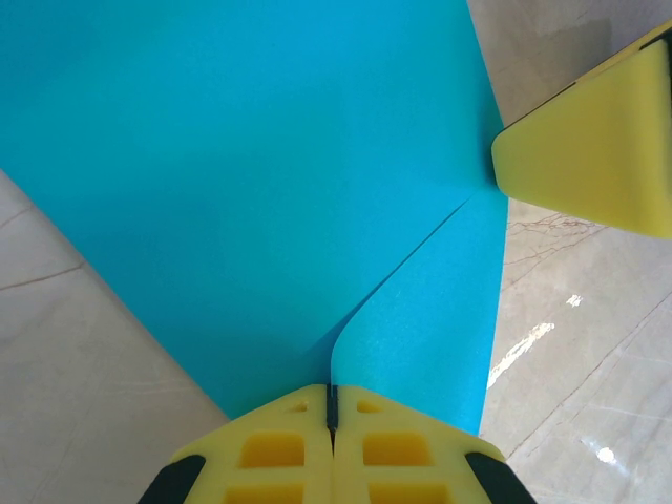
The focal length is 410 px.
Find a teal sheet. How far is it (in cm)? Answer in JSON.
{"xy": [246, 160], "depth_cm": 8.0}
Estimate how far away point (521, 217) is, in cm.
11.3
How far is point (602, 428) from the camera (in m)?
0.142
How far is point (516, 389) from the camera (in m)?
0.121
